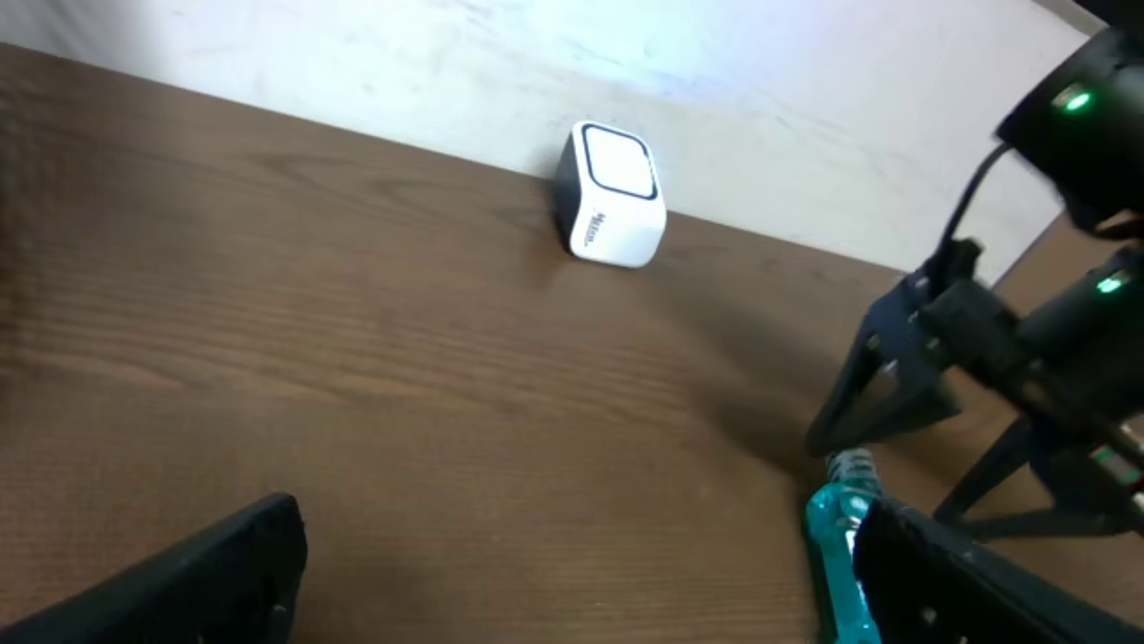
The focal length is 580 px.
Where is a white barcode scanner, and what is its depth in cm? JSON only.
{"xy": [610, 195], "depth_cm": 50.9}
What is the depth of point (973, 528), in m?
0.30
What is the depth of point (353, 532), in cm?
26.1
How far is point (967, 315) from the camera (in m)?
0.25
